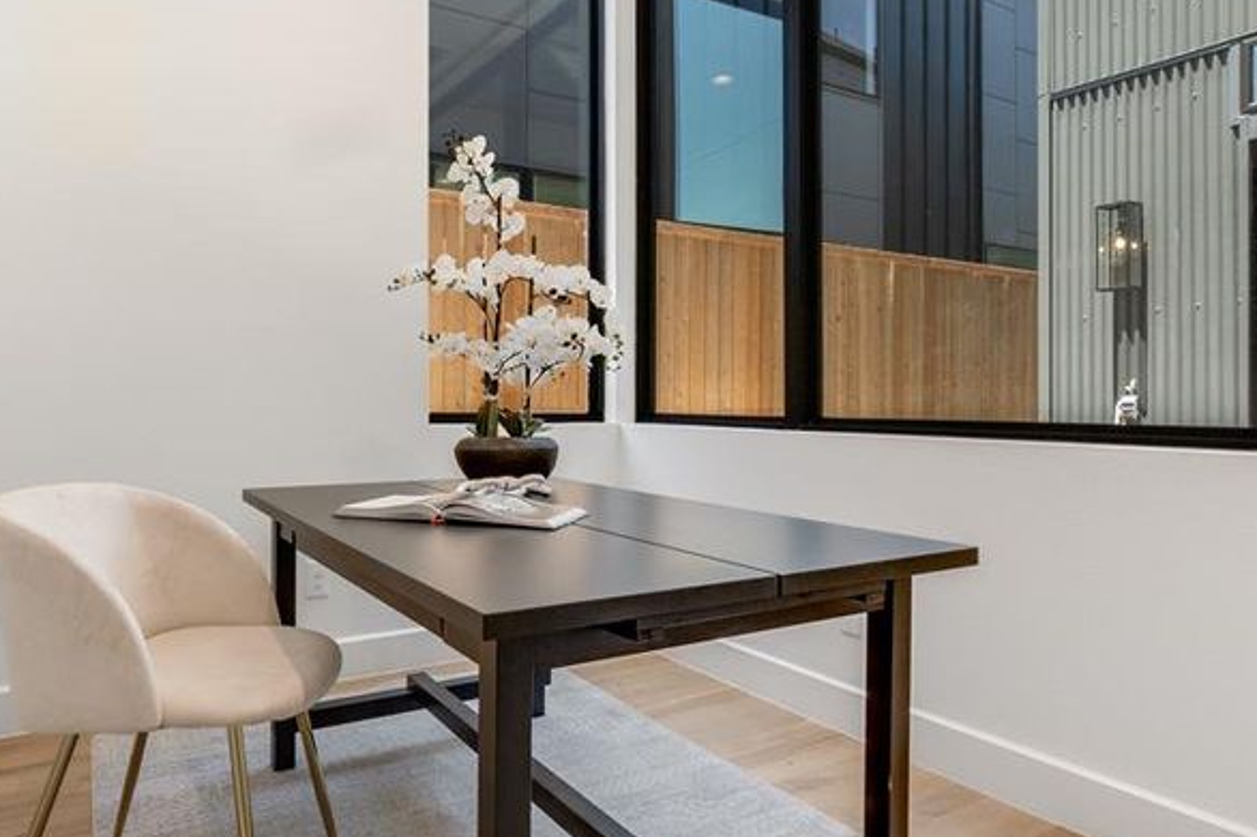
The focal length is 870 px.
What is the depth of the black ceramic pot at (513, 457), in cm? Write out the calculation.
Edges: (453, 457), (559, 456)
True size ≈ 27.1 cm
Apparent size = √((559 - 453)² + (457 - 456)²) = 106 px
Depth = focal length · true size / apparent size = 870 · 27.1 / 106 = 222.4 cm
